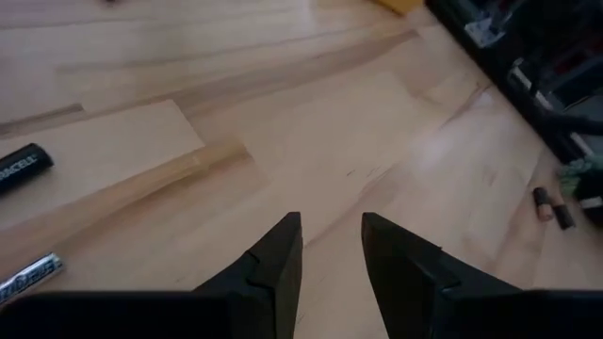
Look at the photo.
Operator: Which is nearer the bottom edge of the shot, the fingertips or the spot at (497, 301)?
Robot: the spot at (497, 301)
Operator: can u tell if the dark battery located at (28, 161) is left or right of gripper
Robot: left
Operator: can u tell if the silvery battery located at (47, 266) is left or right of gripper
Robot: left
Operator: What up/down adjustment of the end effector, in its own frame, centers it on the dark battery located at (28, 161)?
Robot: up 12 millimetres
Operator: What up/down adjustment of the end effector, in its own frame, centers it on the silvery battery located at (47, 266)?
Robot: down 27 millimetres
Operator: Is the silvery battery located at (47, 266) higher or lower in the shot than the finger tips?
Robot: lower
